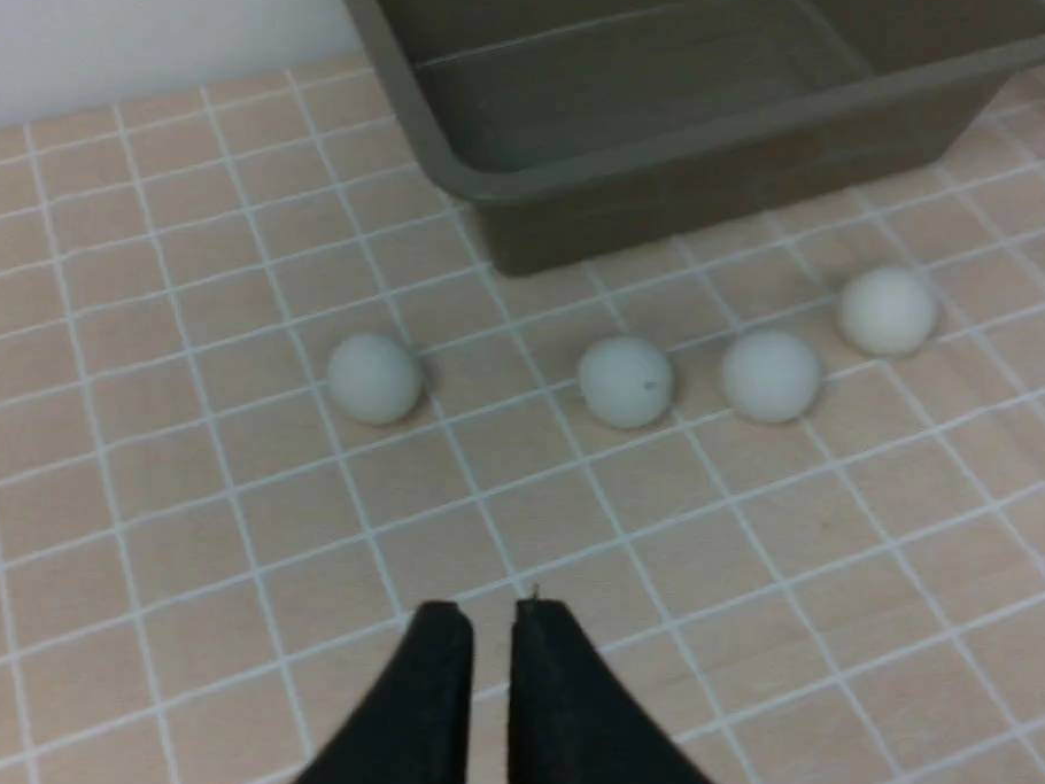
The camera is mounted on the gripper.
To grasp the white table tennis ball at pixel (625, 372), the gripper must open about 3.7 cm.
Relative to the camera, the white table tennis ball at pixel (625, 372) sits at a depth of 41.6 cm.
